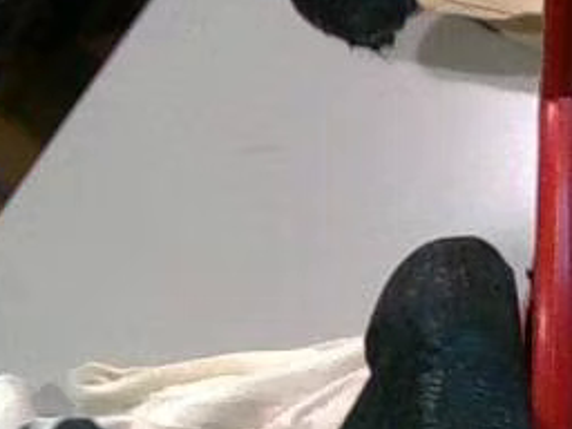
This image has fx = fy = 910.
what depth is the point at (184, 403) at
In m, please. Depth: 0.355 metres.
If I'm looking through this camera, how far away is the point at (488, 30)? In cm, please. 53.2 centimetres from the camera.
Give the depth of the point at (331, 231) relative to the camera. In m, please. 0.496 metres or so.
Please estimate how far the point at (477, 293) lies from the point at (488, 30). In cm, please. The distance is about 48.3 centimetres.
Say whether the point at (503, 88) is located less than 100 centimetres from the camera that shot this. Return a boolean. true
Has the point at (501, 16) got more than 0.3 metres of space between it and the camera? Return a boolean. true
